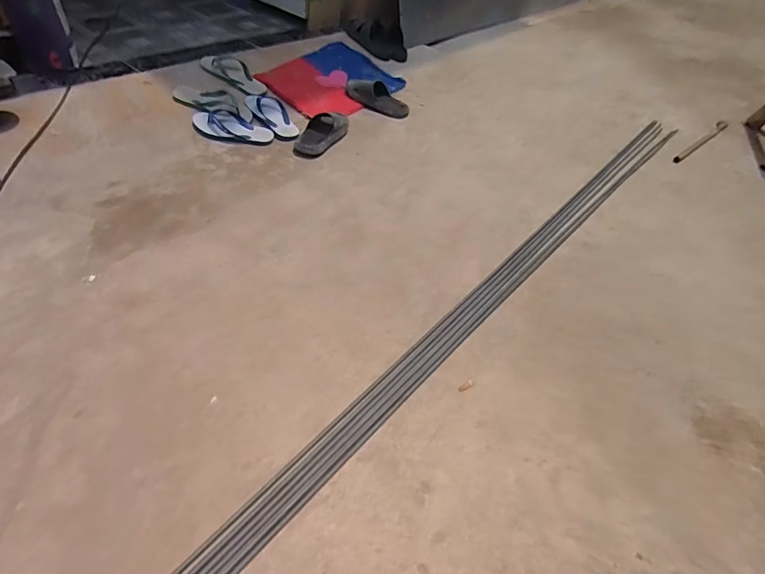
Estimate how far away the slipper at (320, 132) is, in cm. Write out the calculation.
Opposite edges: (295, 154), (344, 115)
Actual size across the view ≈ 20.2 cm
Size in the image = sqrt((344 - 295)^2 + (154 - 115)^2) = 63 px
Focal length ≈ 430 px
Distance from the camera = focal length * actual size / size in the image = 430 * 20.2 / 63 = 137.9 cm
